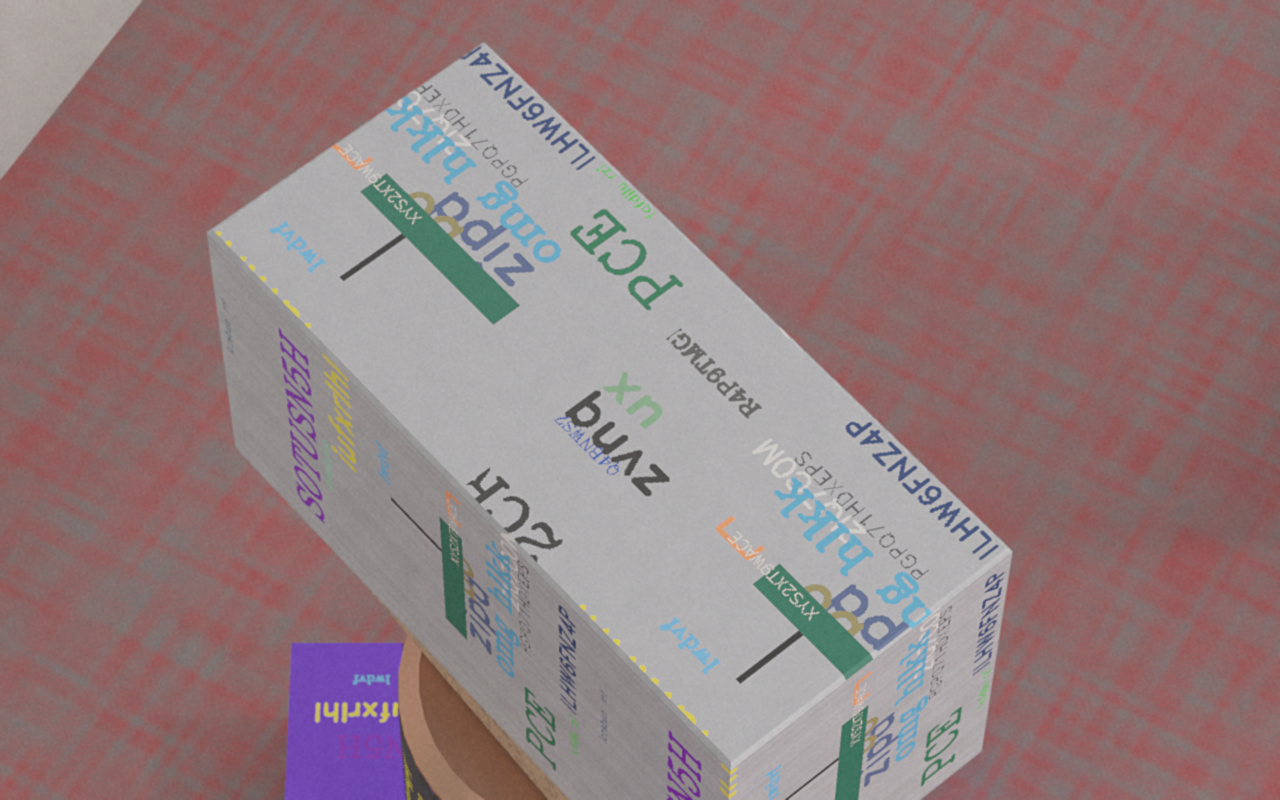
The spot at [346, 667] sits 105.7cm from the camera.
Measured from the camera, the box at [598, 467] is 75.6cm away.
Seen from the camera, the spot at [803, 173] lies at a depth of 116.9cm.
Between the spot at [782, 127] and the box at [598, 467], the distance is 43.0cm.
In this image, the depth of the spot at [840, 375] is roughly 113.7cm.
The range from the camera to the spot at [782, 127] is 117.6cm.
From the lens, the spot at [142, 452] is about 112.4cm away.
